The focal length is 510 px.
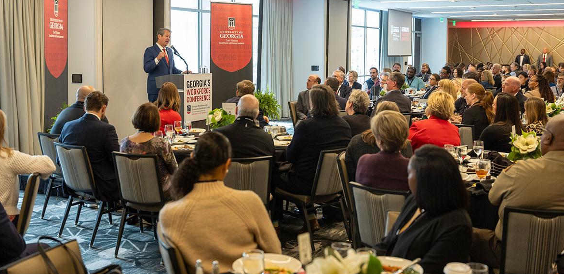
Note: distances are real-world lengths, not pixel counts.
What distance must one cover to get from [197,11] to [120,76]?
10.3 ft

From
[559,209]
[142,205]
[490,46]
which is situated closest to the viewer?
[559,209]

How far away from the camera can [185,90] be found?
22.8 ft

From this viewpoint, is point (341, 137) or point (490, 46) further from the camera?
point (490, 46)

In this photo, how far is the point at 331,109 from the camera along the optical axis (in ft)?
14.3

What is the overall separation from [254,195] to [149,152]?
201 centimetres

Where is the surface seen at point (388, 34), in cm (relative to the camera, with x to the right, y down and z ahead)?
(382, -368, 1834)

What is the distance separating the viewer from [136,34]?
317 inches

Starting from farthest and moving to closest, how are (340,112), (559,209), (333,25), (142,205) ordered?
(333,25) → (340,112) → (142,205) → (559,209)

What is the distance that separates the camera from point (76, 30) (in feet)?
24.4

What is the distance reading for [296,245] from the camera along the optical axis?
4.34 m

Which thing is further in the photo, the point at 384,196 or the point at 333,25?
the point at 333,25

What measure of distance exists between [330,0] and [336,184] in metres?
9.48

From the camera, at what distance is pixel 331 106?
434cm

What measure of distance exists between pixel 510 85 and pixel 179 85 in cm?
458

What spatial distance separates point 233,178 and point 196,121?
369cm

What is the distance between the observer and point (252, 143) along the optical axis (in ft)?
13.1

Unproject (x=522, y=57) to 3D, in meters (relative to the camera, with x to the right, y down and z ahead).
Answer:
(10.28, -3.38, 21.79)

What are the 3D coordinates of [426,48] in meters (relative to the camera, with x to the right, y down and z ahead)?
(6.50, -3.95, 22.93)

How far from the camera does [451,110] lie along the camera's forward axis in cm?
442

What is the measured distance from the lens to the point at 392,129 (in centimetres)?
302

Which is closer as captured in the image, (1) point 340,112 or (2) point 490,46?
(1) point 340,112

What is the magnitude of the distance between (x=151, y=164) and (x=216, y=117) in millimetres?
1121
